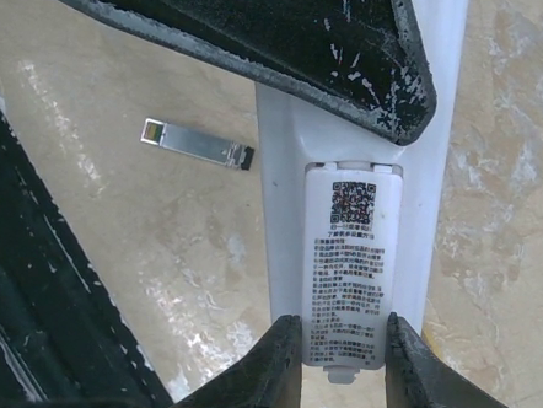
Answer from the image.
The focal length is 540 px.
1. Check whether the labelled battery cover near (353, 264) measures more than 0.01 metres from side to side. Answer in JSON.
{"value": true}
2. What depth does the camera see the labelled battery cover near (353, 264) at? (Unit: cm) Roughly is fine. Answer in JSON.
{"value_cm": 13}
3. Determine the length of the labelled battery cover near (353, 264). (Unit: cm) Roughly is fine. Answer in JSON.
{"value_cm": 6}
